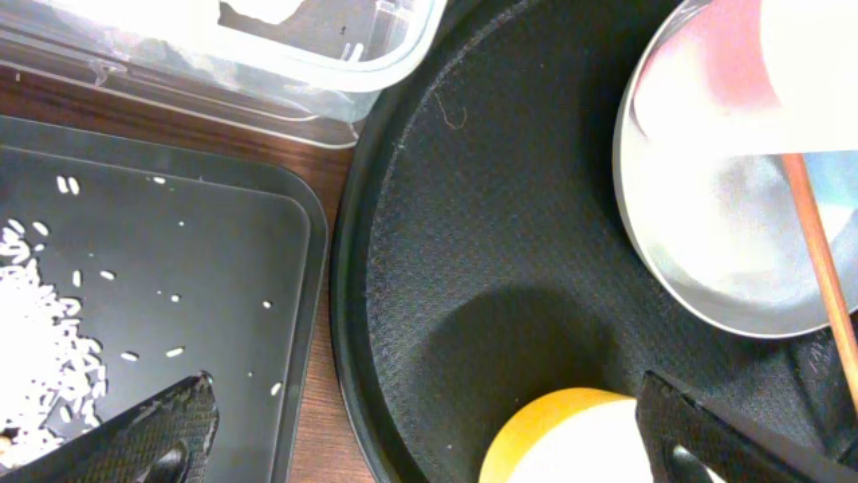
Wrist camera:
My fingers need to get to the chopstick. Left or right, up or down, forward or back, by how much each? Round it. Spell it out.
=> Eighteen centimetres right, then zero centimetres up, then thirteen centimetres forward.
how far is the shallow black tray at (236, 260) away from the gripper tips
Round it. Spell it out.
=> Thirteen centimetres.
